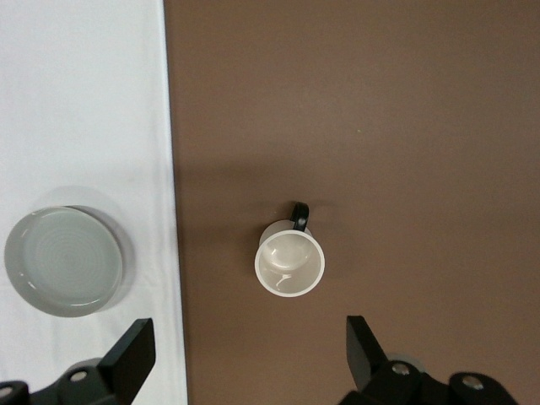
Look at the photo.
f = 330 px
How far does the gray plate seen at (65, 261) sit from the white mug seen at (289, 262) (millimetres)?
roughly 366 mm
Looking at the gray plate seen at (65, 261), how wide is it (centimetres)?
Approximately 18.7 cm.
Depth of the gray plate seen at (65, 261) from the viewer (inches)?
Approximately 20.8 in.
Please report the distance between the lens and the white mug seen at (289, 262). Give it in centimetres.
Its depth is about 53.2 cm.
